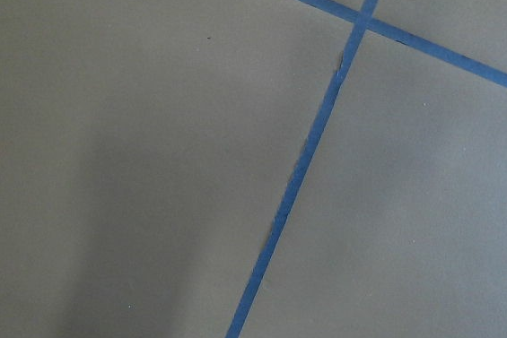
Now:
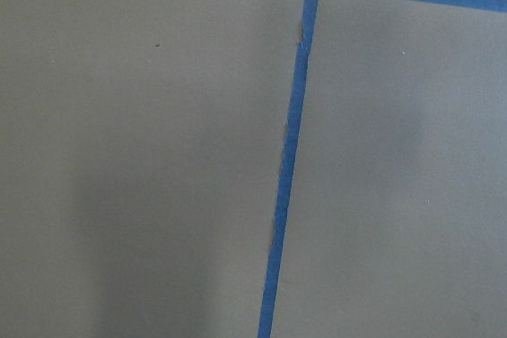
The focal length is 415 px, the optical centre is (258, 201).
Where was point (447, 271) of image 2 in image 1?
[415, 307]
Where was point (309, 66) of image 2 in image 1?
[339, 93]
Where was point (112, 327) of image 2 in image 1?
[96, 284]
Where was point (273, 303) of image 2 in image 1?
[252, 298]
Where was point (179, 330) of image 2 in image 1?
[158, 302]
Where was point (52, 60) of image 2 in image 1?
[108, 24]
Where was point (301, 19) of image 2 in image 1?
[342, 50]
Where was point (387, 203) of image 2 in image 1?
[377, 233]
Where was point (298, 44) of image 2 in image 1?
[334, 71]
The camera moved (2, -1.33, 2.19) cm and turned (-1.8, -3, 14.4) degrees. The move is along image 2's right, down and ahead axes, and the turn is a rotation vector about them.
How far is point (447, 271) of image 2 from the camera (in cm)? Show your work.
In image 1: (415, 307)
Lens distortion: small
Without the rotation = (415, 307) rotated by (1.8, 3, -14.4) degrees = (460, 250)
Disparity in y = 250 - 271 = -21 px
Pixels from centre = 250 - 201 = 49 px
Depth = (focal length * move down - pixels from centre * move ahead) / disparity = (415 * (-1.33) - 49 * 2.19) / (-21) = (-551.95 - 107.31) / (-21) = -659.26 / (-21) = 31.4 cm
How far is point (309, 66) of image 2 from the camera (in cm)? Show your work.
In image 1: (339, 93)
Lens distortion: small
Without the rotation = (339, 93) rotated by (1.8, 3, -14.4) degrees = (331, 58)
Disparity in x = 331 - 309 = 22 px
Pixels from centre = 331 - 258 = 73 px
Depth = (focal length * move right - pixels from centre * move ahead) / disparity = (415 * 2 - 73 * 2.19) / 22 = (830 - 159.87) / 22 = 670.13 / 22 = 30.5 cm
